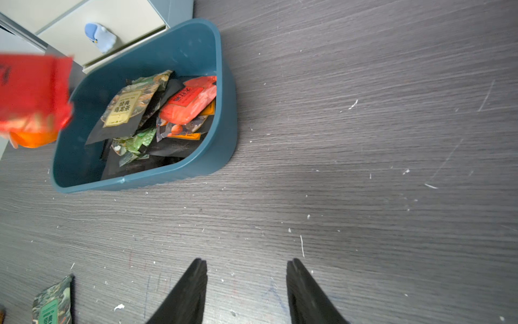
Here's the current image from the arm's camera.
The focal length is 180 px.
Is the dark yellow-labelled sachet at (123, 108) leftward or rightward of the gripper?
left
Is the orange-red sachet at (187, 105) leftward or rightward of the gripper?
left
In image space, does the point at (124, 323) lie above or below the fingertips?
below
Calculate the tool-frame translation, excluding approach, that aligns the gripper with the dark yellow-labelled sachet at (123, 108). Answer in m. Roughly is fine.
left: 0.15 meters and up: 0.05 meters
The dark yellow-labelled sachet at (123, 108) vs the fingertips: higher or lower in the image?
higher
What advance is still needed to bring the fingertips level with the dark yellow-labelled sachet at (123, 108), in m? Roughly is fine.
0.15 meters
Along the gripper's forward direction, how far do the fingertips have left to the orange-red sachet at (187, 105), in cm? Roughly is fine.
13 centimeters
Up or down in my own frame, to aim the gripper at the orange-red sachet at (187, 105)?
up
